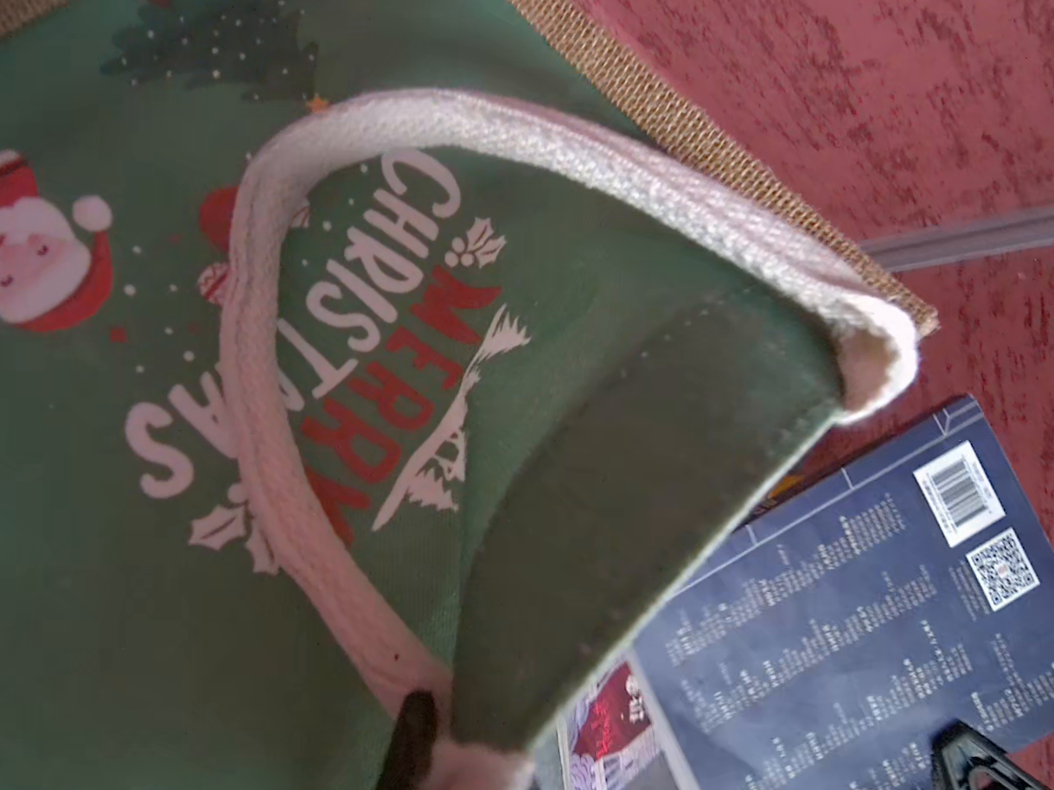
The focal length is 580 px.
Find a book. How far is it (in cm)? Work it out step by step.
Location: (882, 613)
Opposite edges: (670, 770), (1051, 549)
Size in pixels = √((1051 - 670)² + (770 - 549)²) = 440 px
Actual size ≈ 19.0 cm
Depth = focal length × actual size / size in pixels = 580 × 19.0 / 440 = 25.0 cm
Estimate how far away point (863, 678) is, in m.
0.25
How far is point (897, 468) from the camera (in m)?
0.25
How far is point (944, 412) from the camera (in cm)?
25.7
